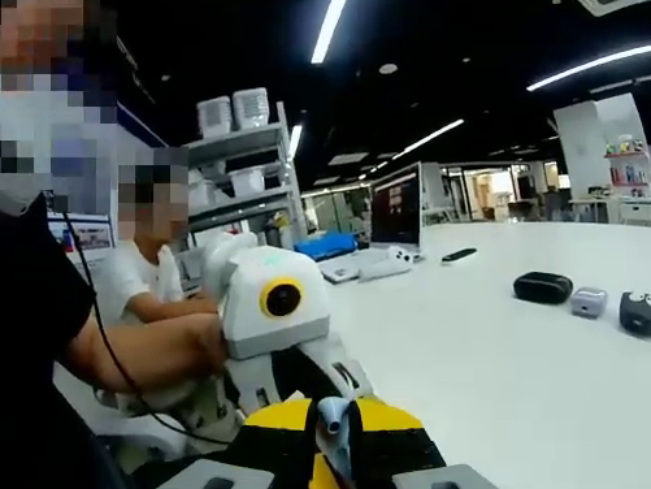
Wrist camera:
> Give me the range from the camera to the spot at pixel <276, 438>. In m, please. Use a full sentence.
The spot at pixel <276, 438> appears at a camera distance of 0.068 m.
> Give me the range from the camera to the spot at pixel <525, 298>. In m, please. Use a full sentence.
The spot at pixel <525, 298> appears at a camera distance of 0.294 m.
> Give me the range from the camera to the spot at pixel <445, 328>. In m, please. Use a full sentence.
The spot at pixel <445, 328> appears at a camera distance of 0.288 m.
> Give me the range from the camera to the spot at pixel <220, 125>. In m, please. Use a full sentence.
The spot at pixel <220, 125> appears at a camera distance of 2.149 m.
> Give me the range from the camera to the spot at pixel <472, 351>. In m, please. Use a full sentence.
The spot at pixel <472, 351> appears at a camera distance of 0.223 m.
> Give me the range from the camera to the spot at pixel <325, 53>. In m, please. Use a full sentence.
The spot at pixel <325, 53> appears at a camera distance of 2.182 m.
